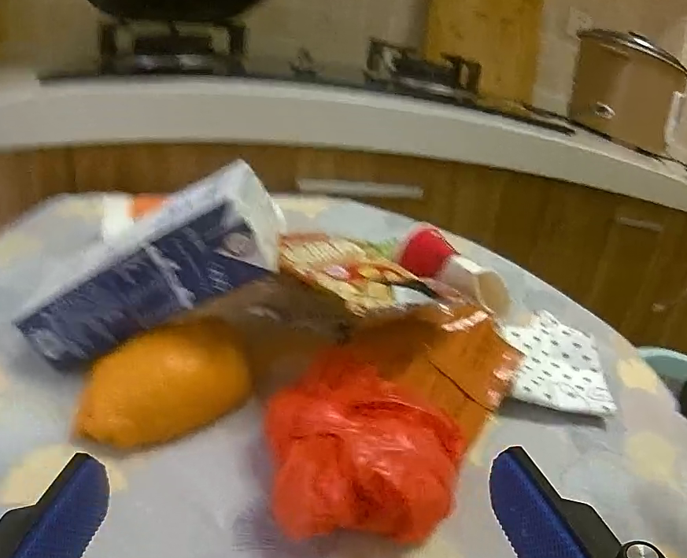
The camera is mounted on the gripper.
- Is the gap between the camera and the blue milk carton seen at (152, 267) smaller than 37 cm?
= Yes.
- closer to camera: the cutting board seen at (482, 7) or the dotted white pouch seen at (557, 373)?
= dotted white pouch
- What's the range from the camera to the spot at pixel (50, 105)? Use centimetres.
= 35.7
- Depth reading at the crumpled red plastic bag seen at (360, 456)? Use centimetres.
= 16.0
